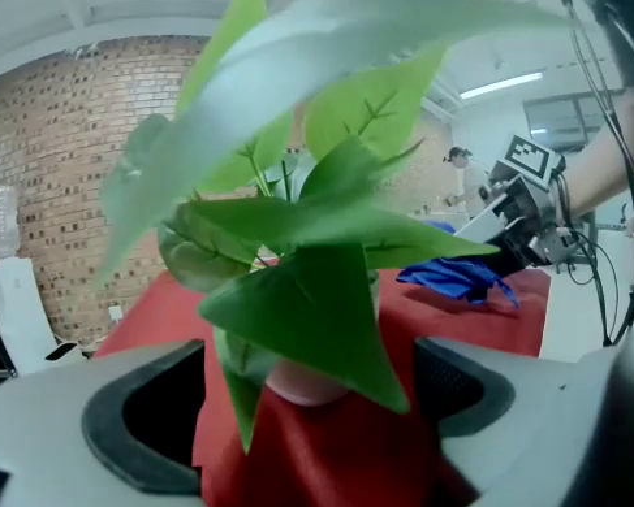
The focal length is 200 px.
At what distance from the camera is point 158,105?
1.06 m

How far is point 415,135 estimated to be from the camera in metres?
2.73

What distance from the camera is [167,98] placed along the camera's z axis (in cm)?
108.1

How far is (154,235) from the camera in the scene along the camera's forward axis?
1.21 m

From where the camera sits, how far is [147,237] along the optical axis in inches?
46.66

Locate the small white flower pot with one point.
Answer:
(310, 380)
